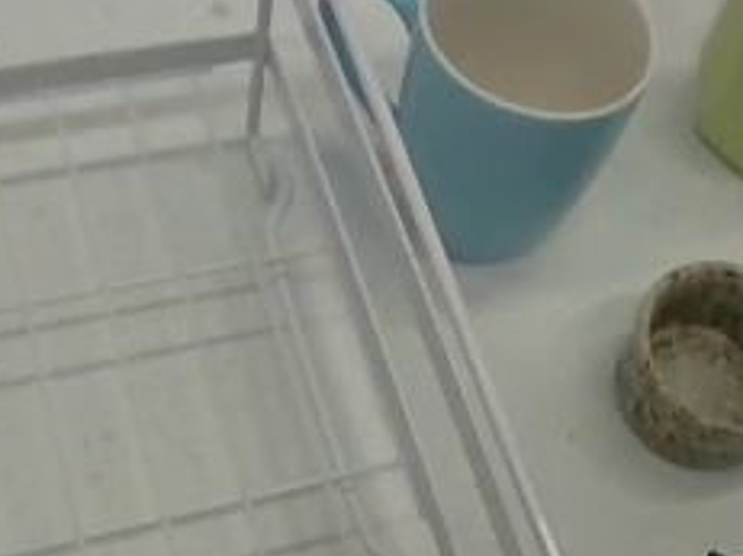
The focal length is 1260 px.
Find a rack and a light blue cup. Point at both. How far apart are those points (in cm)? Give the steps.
Rack: at (91, 326), depth ≈ 46.0 cm
Light blue cup: at (529, 69), depth ≈ 45.8 cm
Difference across the image ≈ 18.6 cm
Depth difference = 46.0 − 45.8 = 0.2 cm
Total distance = √(difference across the image² + depth difference²) = √(18.6² + 0.2²) = 18.6 cm
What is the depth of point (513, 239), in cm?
47.8
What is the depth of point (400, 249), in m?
0.372
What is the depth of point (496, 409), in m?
0.309
